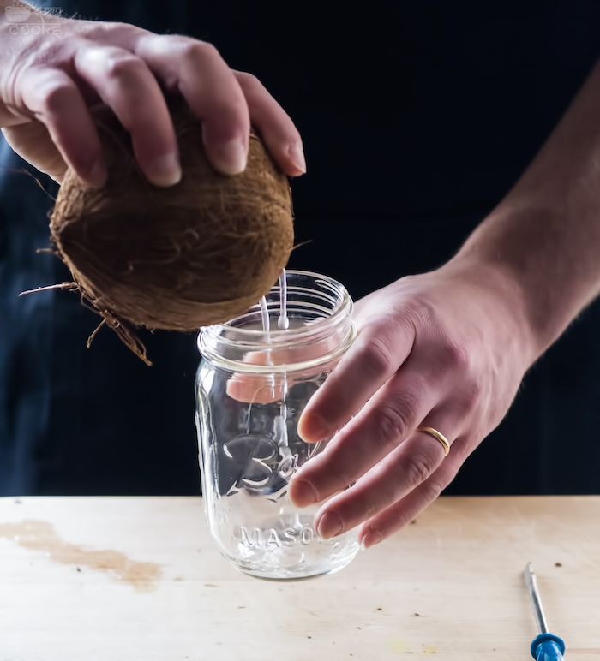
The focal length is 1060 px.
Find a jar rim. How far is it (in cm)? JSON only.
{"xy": [283, 335], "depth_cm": 48.8}
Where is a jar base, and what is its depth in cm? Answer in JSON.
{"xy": [294, 574], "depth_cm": 53.8}
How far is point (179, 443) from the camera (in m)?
0.723
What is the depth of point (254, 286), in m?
0.431
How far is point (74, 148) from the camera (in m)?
0.401
